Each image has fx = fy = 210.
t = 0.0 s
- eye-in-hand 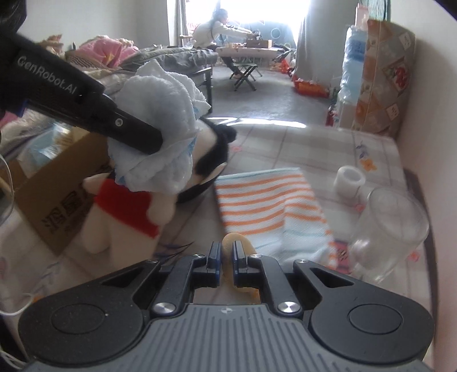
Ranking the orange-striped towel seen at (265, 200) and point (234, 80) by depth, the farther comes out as point (234, 80).
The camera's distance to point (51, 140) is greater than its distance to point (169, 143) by 17.0 cm.
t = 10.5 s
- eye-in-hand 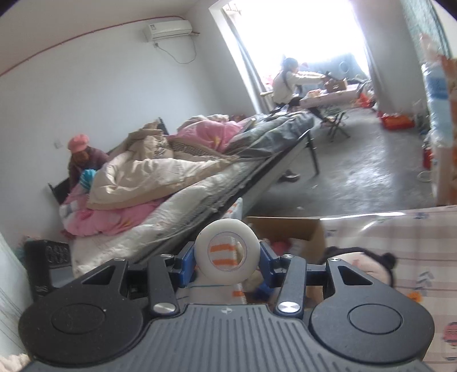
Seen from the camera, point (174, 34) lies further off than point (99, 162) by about 106.4 cm.
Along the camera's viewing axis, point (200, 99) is 314.7 cm out.
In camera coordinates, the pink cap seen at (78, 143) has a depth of 136.0 cm.
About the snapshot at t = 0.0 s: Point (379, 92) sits 55.4 cm from the camera.
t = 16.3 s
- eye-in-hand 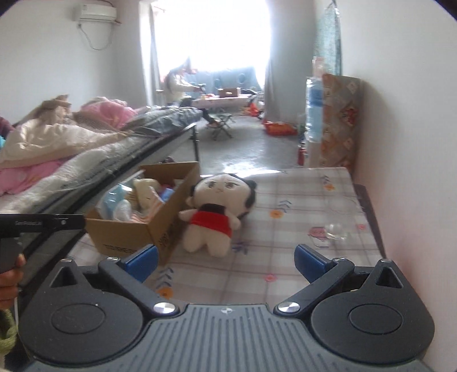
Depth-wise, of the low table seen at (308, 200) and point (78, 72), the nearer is the low table seen at (308, 200).
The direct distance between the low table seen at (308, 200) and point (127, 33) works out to 375.9 cm.
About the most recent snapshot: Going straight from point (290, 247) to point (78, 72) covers 340.8 cm.
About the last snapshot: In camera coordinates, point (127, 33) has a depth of 246.0 cm.
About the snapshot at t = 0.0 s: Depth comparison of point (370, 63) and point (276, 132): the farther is point (370, 63).
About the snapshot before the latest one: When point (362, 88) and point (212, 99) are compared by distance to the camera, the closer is point (362, 88).
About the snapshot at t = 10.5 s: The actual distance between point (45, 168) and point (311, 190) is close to 272.7 cm.
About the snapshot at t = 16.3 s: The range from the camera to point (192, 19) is 291.2 cm.
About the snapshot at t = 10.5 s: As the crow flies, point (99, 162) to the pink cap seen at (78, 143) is 25.9 cm.
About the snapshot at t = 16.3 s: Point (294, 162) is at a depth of 181.1 cm.
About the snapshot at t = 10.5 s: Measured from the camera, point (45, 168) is 176.2 cm away.
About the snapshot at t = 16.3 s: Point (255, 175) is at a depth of 71.4 cm.
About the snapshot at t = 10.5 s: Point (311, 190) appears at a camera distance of 146.8 cm.
